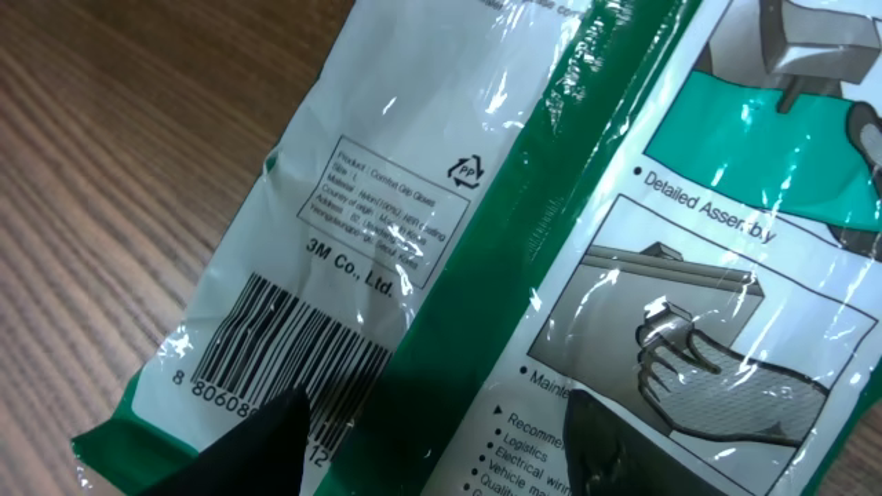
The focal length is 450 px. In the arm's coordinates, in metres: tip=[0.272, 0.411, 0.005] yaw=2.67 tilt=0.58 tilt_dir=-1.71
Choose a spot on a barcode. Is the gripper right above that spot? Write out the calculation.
Barcode: at (280, 349)
Spot straight below the gripper: (436, 410)
Gap right in the picture ≈ -0.036 m
Gap up in the picture ≈ 0.012 m
Picture right, in the arm's axes = (cos(yaw), sin(yaw)) = (cos(2.67), sin(2.67)) = (-0.891, 0.454)
Picture up, in the arm's axes = (-sin(yaw), cos(yaw)) = (-0.454, -0.891)
Move = gap right × picture right + gap up × picture up = -0.036 × (-0.891, 0.454) + 0.012 × (-0.454, -0.891) = (0.027, -0.027) m
Target = tip + move = (0.272, 0.411) + (0.027, -0.027) = (0.299, 0.384) m
Distance to move = √(0.027² + (-0.027)²) = 0.038 m
Lined up (within 0.02 m)? 0.038 ≥ 0.02, so no
